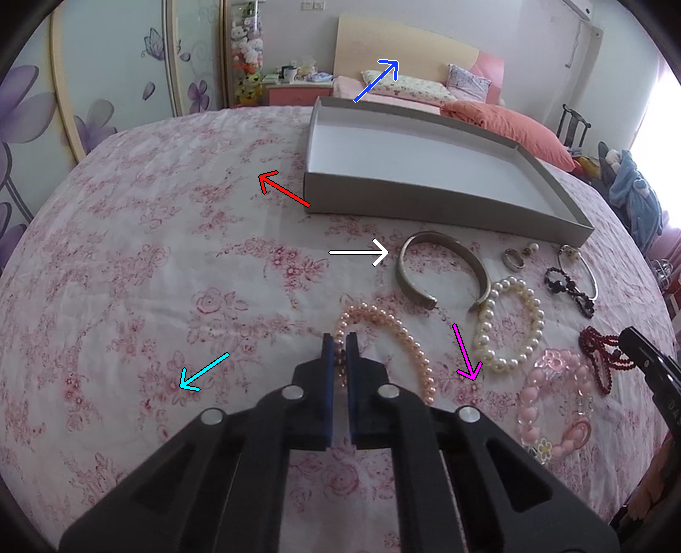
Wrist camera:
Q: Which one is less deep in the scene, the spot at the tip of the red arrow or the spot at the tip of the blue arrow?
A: The spot at the tip of the red arrow
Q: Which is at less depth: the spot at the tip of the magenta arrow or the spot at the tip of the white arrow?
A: The spot at the tip of the magenta arrow
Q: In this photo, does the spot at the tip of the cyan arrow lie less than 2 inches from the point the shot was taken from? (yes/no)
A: No
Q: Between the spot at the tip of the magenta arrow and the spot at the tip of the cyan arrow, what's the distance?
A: About 6.2 inches
